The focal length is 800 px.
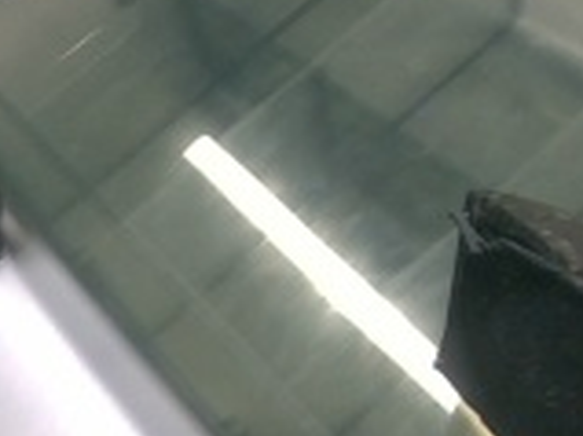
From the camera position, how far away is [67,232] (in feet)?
0.518

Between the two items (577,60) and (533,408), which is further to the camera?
(577,60)

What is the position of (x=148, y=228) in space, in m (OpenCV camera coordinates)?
(-0.029, 0.002, 0.156)

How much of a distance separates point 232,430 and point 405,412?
0.028 metres

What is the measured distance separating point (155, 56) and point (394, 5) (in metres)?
0.060

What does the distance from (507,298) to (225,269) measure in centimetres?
6.5

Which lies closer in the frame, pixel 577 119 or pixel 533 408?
pixel 533 408

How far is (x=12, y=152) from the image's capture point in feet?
0.564

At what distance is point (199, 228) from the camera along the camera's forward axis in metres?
0.156

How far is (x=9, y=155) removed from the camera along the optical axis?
0.564ft

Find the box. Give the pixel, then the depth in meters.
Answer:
(471, 141), 0.205 meters

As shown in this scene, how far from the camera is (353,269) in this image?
0.485ft

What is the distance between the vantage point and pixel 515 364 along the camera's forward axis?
0.095 m

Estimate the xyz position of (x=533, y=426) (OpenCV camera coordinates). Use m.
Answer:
(0.026, 0.023, 0.092)

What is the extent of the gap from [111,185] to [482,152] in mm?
91

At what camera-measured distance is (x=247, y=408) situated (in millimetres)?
133

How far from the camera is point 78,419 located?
7.24 inches

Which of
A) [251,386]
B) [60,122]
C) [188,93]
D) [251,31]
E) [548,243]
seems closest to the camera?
[548,243]
